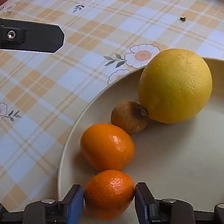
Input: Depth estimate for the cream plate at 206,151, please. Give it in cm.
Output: Roughly 19.1 cm.
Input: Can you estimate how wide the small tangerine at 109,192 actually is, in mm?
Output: The small tangerine at 109,192: about 29 mm.
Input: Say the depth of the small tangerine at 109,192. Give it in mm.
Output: 134 mm, roughly.
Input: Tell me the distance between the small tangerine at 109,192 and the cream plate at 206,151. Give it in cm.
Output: I get 9.7 cm.
